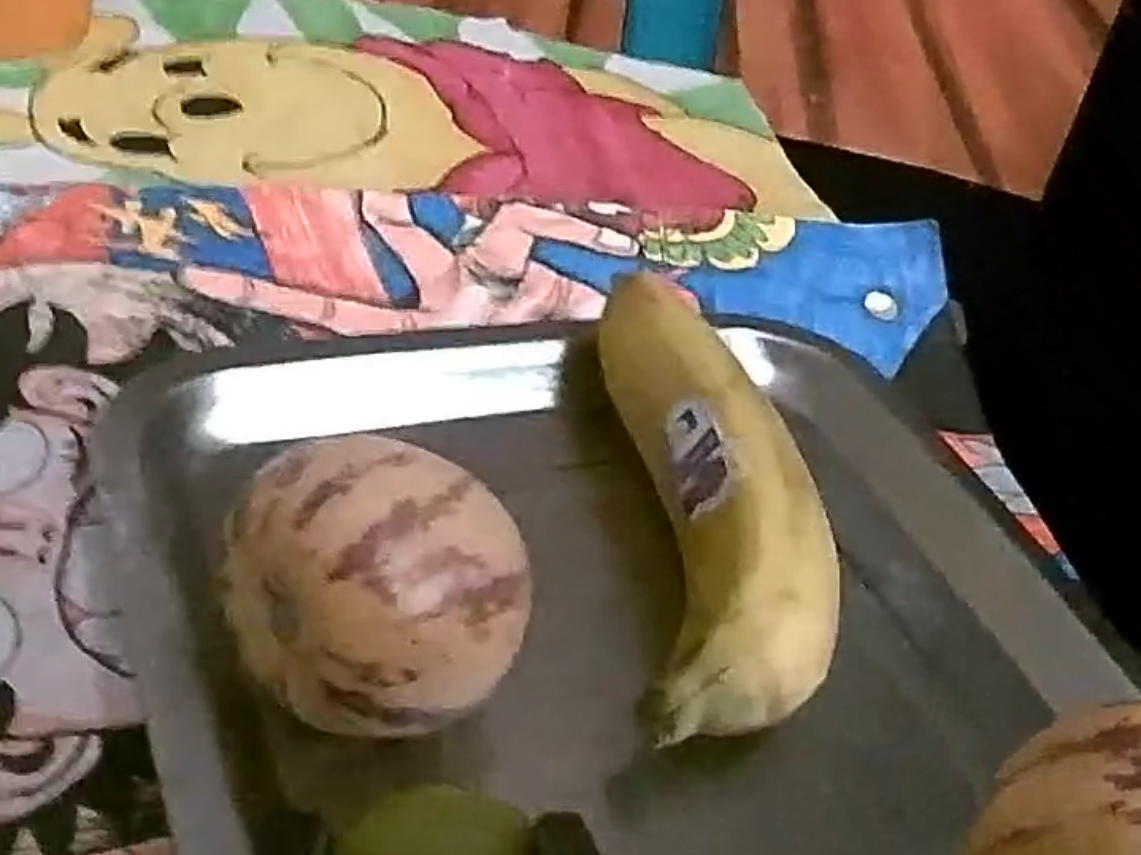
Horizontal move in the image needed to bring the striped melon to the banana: right.
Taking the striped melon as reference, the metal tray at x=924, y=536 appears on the right side in the photo.
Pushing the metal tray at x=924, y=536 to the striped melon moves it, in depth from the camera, closer
